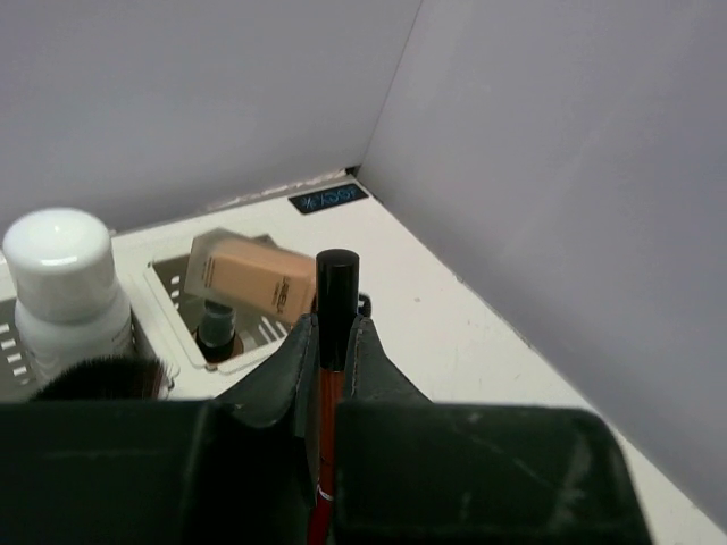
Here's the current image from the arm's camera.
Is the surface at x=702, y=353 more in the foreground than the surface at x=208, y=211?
yep
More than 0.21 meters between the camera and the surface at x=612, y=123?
yep
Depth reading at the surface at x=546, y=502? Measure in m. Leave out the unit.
0.029
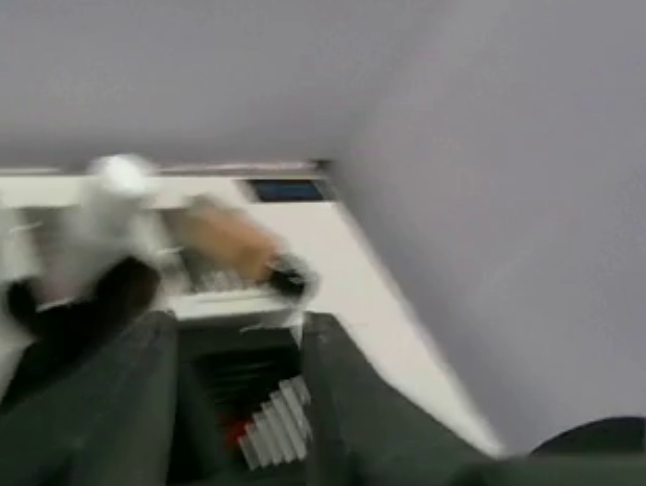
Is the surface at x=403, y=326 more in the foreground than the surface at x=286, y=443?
nope
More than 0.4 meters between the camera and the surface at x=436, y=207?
yep
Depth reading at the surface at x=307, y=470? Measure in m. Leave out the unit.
0.461
